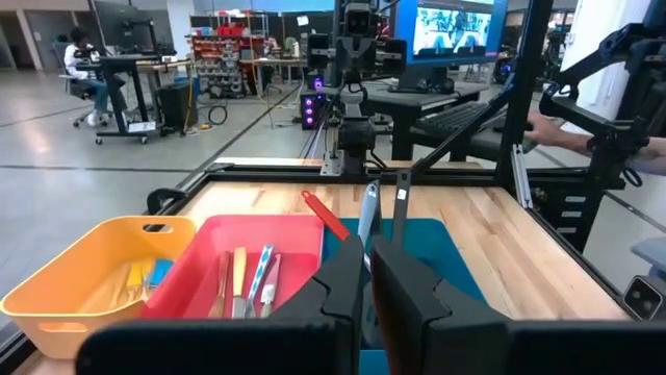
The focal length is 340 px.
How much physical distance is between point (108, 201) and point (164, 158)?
0.689 meters

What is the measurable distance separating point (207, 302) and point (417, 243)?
28.8 cm

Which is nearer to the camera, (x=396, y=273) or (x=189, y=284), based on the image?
(x=396, y=273)

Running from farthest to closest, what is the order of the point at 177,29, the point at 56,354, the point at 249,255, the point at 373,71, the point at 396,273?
the point at 177,29
the point at 373,71
the point at 249,255
the point at 56,354
the point at 396,273

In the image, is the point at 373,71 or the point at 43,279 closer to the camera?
the point at 43,279

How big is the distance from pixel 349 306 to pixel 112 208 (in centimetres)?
266.4

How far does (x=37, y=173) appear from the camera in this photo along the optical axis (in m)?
2.787

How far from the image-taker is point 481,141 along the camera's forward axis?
2.695 ft

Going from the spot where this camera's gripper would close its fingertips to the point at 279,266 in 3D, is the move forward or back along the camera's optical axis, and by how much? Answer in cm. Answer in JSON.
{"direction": "forward", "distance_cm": 35.5}

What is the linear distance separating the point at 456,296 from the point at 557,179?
796mm

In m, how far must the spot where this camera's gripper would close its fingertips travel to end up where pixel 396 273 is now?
0.031

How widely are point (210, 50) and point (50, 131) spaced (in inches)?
80.34

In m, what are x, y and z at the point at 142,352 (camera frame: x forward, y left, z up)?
(0.036, 0.021, -0.018)

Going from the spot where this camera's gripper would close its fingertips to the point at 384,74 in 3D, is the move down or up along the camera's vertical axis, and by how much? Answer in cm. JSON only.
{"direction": "up", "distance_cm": 23.0}

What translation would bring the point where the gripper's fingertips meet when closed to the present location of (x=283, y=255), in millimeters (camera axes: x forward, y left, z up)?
(375, 85, -74)

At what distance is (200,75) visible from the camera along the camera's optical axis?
4485 millimetres

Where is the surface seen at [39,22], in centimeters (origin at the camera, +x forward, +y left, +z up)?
(473.4, 420.6, 237.9)

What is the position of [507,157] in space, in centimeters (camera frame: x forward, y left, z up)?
(73.9, -37.7, 7.2)

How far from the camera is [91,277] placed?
1.482 ft

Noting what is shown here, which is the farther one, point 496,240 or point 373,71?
point 373,71

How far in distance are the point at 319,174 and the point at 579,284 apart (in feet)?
1.520

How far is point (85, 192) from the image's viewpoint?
8.111 feet

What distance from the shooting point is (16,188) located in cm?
258.8

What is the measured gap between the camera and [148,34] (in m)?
3.665

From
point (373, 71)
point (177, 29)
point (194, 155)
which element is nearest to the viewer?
point (373, 71)

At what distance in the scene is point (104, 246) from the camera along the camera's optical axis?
0.484m

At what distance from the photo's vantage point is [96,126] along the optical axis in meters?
3.649
